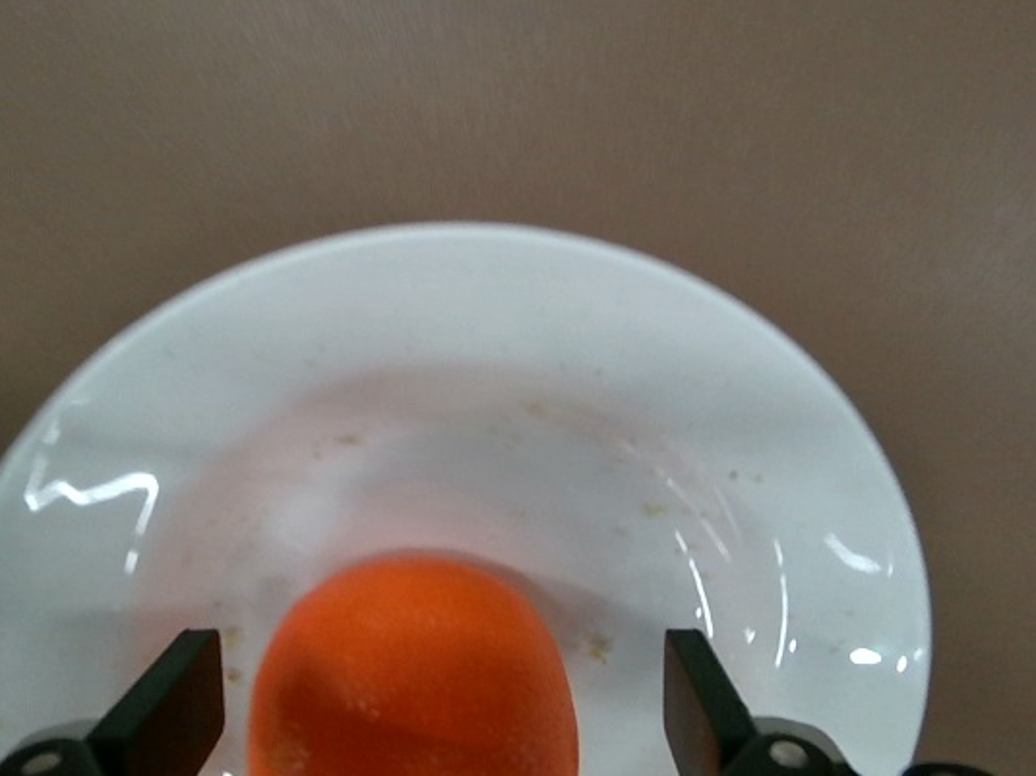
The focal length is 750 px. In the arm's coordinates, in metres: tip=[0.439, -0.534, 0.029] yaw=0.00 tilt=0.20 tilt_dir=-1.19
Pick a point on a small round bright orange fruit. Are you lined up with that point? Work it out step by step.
Small round bright orange fruit: pixel (413, 684)
Spot straight below the gripper: (445, 645)
Error right in the image ~ -0.006 m
Error up in the image ~ 0.006 m (measured in the arm's xy plane; from this camera angle, the point appears below the landing spot)
Image right, in the arm's axes = (cos(yaw), sin(yaw)) = (cos(0.00), sin(0.00)) = (1.000, 0.000)
Image up, in the arm's axes = (-sin(yaw), cos(yaw)) = (0.000, 1.000)
Move = error right * image right + error up * image up = -0.006 * (1.000, 0.000) + 0.006 * (0.000, 1.000) = (-0.006, 0.006) m
New position = tip + move = (0.439, -0.534) + (-0.006, 0.006) = (0.433, -0.528) m
Distance to move = sqrt((-0.006)**2 + 0.006**2) = 0.008 m
Lined up (within 0.02 m)? 0.008 < 0.02, so yes
